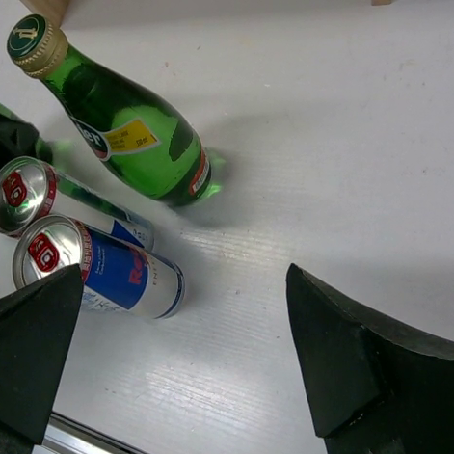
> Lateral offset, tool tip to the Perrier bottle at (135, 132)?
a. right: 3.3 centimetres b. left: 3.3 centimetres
b. left: 3.3 centimetres
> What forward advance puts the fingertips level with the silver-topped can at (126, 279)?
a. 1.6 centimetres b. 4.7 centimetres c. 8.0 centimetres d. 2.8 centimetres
b. 4.7 centimetres
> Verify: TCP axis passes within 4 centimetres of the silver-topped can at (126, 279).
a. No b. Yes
a. No
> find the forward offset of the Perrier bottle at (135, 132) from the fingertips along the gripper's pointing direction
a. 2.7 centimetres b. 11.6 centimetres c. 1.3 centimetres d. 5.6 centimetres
b. 11.6 centimetres
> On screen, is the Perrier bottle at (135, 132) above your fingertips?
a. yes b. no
a. yes
